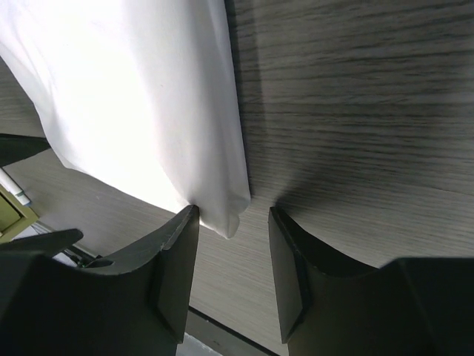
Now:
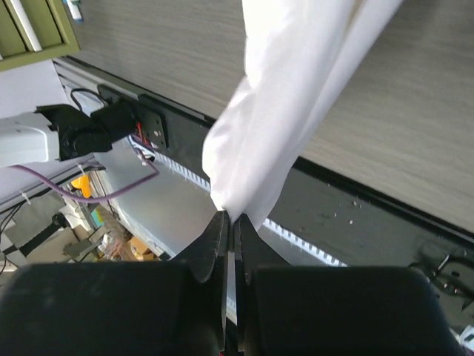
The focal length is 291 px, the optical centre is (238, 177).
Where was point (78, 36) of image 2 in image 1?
[33, 210]
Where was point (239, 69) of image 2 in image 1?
hidden
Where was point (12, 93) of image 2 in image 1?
out of view
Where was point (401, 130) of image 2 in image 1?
hidden
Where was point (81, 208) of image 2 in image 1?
hidden
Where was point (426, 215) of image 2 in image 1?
out of view
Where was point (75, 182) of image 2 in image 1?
hidden
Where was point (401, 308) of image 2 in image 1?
on the gripper
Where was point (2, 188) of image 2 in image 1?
out of view
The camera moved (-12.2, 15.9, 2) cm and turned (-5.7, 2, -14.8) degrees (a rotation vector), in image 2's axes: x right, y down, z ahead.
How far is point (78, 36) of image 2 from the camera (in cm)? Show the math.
Match in image 1: (33, 210)
Lens distortion: small
With the camera's turn undone = (33, 210) rotated by (5.7, -2, 14.8) degrees = (19, 125)
Disparity in y = 125 − 36 = 89 px
Pixels from centre = 125 − 177 = -52 px
Depth = (focal length × move down − pixels from centre × move ahead) / disparity = (291 × 15.9 − (-52) × 2) / 89 = (4626.9 − (-104)) / 89 = 4730.9 / 89 = 53.2 cm
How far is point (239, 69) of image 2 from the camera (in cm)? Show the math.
Match in image 1: hidden, so can't triangulate
Depth ≈ 31.5 cm
